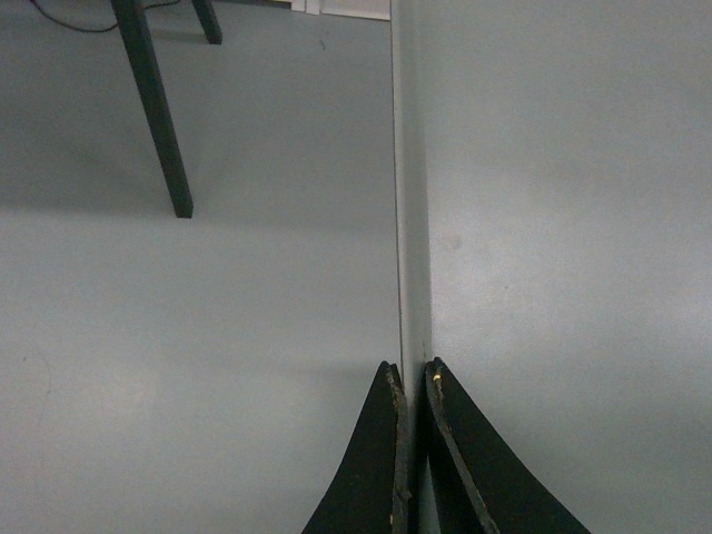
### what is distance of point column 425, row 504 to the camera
3.6 in

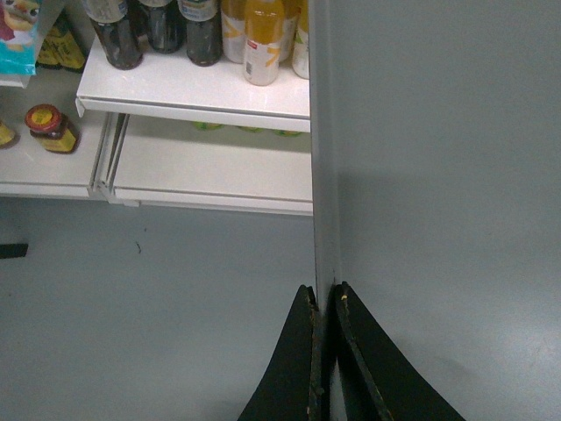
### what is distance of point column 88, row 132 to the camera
34.1 in

